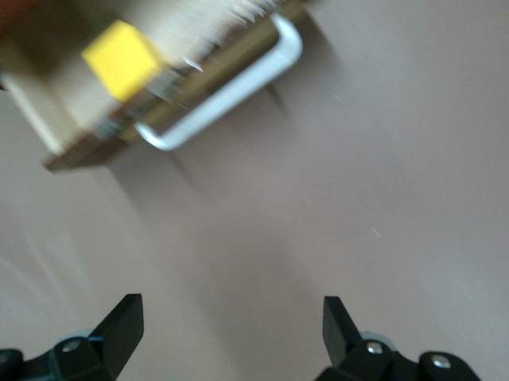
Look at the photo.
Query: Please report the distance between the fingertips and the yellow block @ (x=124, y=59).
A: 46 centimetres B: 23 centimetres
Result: B: 23 centimetres
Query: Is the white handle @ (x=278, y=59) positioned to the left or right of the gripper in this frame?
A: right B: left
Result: A: right
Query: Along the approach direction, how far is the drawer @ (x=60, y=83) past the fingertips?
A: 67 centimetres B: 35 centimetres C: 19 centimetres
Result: C: 19 centimetres
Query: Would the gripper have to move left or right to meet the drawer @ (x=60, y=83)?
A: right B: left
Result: B: left
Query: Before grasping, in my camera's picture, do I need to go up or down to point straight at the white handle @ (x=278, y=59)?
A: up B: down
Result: A: up
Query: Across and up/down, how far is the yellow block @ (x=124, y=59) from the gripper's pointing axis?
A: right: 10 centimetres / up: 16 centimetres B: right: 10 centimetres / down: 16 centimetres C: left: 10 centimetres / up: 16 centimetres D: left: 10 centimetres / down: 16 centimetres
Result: C: left: 10 centimetres / up: 16 centimetres
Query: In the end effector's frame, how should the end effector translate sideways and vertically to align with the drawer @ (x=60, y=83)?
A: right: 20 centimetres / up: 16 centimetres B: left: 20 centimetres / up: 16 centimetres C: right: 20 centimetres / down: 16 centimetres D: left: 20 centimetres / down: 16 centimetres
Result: B: left: 20 centimetres / up: 16 centimetres
